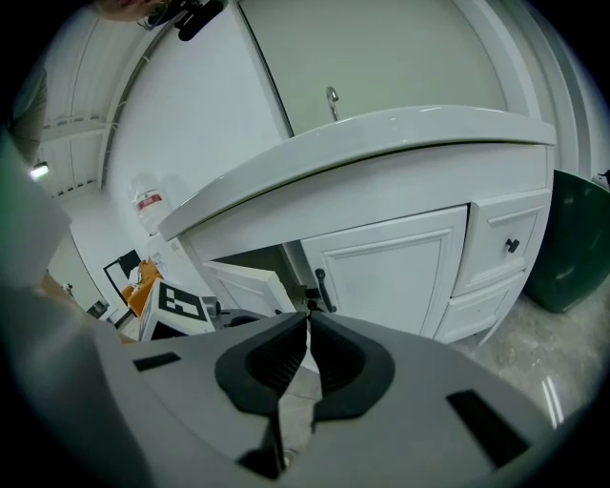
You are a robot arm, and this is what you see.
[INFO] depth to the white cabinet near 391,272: 23.8 centimetres
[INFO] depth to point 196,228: 27.6 centimetres
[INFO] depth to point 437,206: 16.8 centimetres
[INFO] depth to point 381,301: 27.8 centimetres
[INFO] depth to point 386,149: 13.9 centimetres
